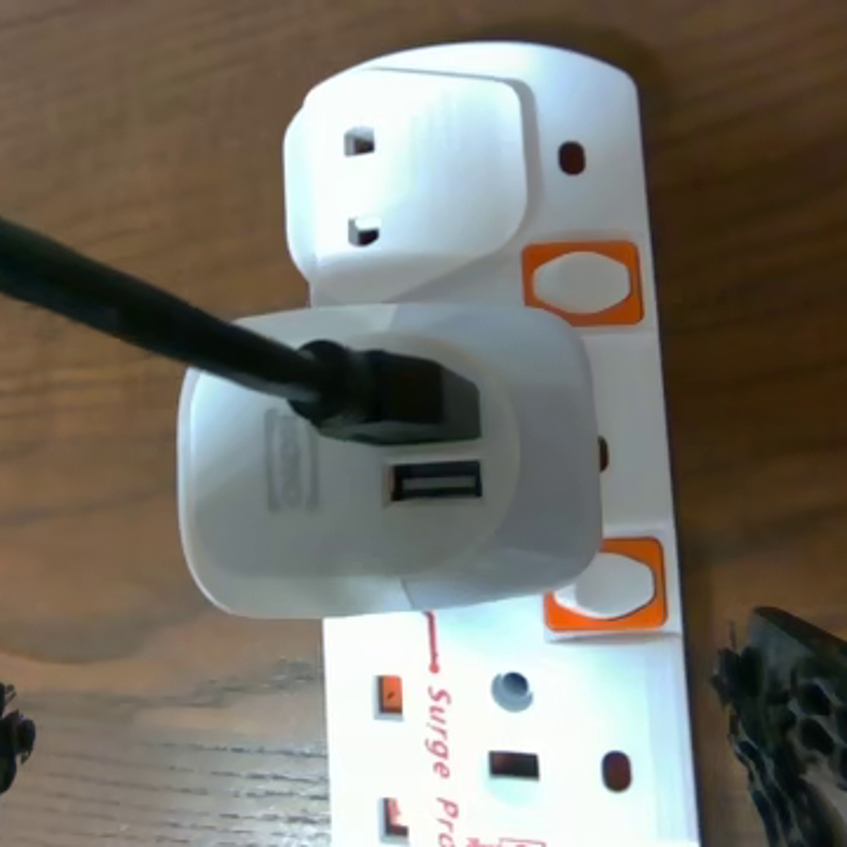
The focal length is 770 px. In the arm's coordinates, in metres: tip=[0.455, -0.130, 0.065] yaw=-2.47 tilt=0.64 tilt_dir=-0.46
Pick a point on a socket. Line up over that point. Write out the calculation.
Socket: pixel (537, 730)
Spot straight below the gripper: (423, 642)
Gap right in the picture ≈ 0.020 m
Gap up in the picture ≈ -0.015 m
Picture right, in the arm's axes = (cos(yaw), sin(yaw)) = (cos(-2.47), sin(-2.47)) = (-0.783, -0.622)
Picture up, in the arm's axes = (-sin(yaw), cos(yaw)) = (0.622, -0.783)
Move = gap right × picture right + gap up × picture up = 0.020 × (-0.783, -0.622) + (-0.015) × (0.622, -0.783) = (-0.025, -0.001) m
Target = tip + move = (0.455, -0.130) + (-0.025, -0.001) = (0.430, -0.131) m
Length of the move = √((-0.025)² + (-0.001)²) = 0.025 m
Lined up already (within 0.02 m)? 0.025 ≥ 0.02, so no
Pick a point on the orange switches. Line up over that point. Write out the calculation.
Orange switches: pixel (582, 278)
Spot straight below the gripper: (423, 642)
Gap right in the picture ≈ 0.031 m
Gap up in the picture ≈ 0.067 m
Picture right, in the arm's axes = (cos(yaw), sin(yaw)) = (cos(-2.47), sin(-2.47)) = (-0.783, -0.622)
Picture up, in the arm's axes = (-sin(yaw), cos(yaw)) = (0.622, -0.783)
Move = gap right × picture right + gap up × picture up = 0.031 × (-0.783, -0.622) + 0.067 × (0.622, -0.783) = (0.017, -0.072) m
Target = tip + move = (0.455, -0.130) + (0.017, -0.072) = (0.472, -0.202) m
Length of the move = √(0.017² + (-0.072)²) = 0.074 m
Lined up already (within 0.02 m)? 0.074 ≥ 0.02, so no
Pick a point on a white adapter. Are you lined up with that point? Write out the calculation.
White adapter: pixel (382, 459)
Spot straight below the gripper: (423, 642)
Gap right in the picture ≈ 0.001 m
Gap up in the picture ≈ 0.031 m
Picture right, in the arm's axes = (cos(yaw), sin(yaw)) = (cos(-2.47), sin(-2.47)) = (-0.783, -0.622)
Picture up, in the arm's axes = (-sin(yaw), cos(yaw)) = (0.622, -0.783)
Move = gap right × picture right + gap up × picture up = 0.001 × (-0.783, -0.622) + 0.031 × (0.622, -0.783) = (0.018, -0.025) m
Target = tip + move = (0.455, -0.130) + (0.018, -0.025) = (0.473, -0.155) m
Length of the move = √(0.018² + (-0.025)²) = 0.031 m
Lined up (within 0.02 m)? 0.031 ≥ 0.02, so no
